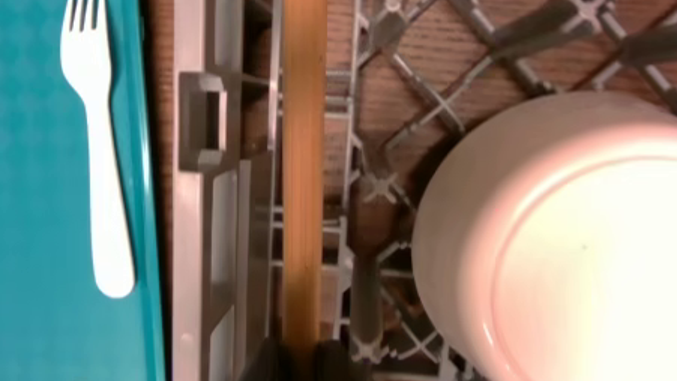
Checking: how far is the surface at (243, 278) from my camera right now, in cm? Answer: 19.2 cm
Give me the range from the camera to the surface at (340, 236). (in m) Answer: 0.234 m
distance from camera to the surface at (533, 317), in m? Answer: 0.150 m
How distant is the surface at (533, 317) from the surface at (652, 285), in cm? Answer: 3.3 cm
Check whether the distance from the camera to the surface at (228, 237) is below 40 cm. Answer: Yes
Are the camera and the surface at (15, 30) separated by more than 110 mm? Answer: Yes
